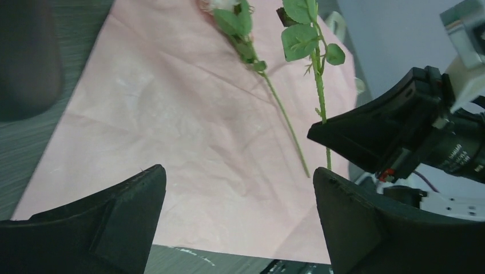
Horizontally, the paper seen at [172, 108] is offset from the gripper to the left.
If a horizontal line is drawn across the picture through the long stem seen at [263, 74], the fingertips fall below it.
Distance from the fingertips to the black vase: 25.6 centimeters.
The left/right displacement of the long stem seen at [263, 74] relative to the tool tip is 4.3 centimeters to the right.
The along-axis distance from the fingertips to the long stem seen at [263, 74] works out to 31.5 centimeters.
